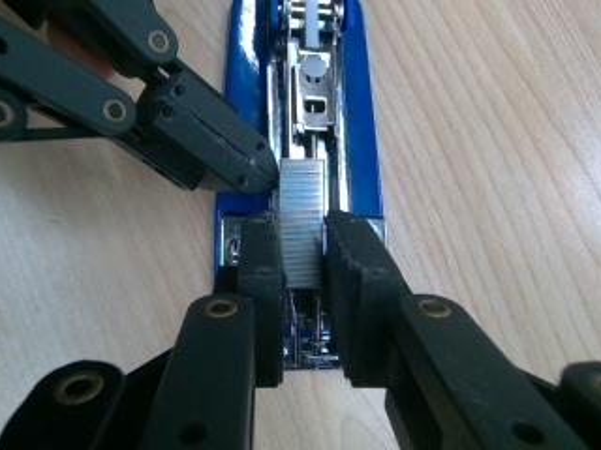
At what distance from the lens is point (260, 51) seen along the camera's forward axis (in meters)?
0.142

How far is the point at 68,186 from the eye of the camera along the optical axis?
13.4 cm

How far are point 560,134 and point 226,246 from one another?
143 millimetres

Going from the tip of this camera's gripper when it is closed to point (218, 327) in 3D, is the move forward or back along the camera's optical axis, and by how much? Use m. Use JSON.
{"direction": "back", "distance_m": 0.050}

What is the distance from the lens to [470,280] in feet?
0.509

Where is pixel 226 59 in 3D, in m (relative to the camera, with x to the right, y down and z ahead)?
(-0.028, -0.062, 0.150)

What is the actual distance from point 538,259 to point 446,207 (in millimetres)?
40

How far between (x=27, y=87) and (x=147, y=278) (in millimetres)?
75

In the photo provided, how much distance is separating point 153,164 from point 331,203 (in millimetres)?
50

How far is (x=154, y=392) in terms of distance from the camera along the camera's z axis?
0.063 meters

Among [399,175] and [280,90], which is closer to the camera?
[280,90]

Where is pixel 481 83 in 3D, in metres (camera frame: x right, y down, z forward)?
(0.072, -0.057, 0.168)

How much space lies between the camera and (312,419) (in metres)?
0.138

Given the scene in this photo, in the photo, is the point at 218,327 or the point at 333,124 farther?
the point at 333,124

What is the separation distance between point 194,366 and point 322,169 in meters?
0.061

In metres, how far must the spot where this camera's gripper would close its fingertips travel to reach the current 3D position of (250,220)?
0.028

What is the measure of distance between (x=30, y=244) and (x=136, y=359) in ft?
0.172

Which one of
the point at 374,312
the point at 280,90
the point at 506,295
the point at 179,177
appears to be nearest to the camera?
the point at 374,312

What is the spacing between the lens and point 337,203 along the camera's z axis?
0.380ft

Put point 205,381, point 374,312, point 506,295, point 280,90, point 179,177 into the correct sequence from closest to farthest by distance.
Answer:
1. point 205,381
2. point 374,312
3. point 179,177
4. point 280,90
5. point 506,295

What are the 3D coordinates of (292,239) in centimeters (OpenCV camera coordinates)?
(-0.2, 0.3, 10.0)

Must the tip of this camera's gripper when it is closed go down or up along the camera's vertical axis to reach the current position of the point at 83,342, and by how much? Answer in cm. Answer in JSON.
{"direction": "down", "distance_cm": 3.0}

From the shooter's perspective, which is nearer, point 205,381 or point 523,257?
point 205,381

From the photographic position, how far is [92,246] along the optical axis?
133 mm

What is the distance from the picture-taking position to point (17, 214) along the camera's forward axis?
0.130 meters

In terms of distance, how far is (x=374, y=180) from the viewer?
5.65 inches

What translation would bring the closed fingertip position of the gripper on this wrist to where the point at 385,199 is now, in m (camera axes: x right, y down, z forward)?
(0.031, -0.018, 0.041)
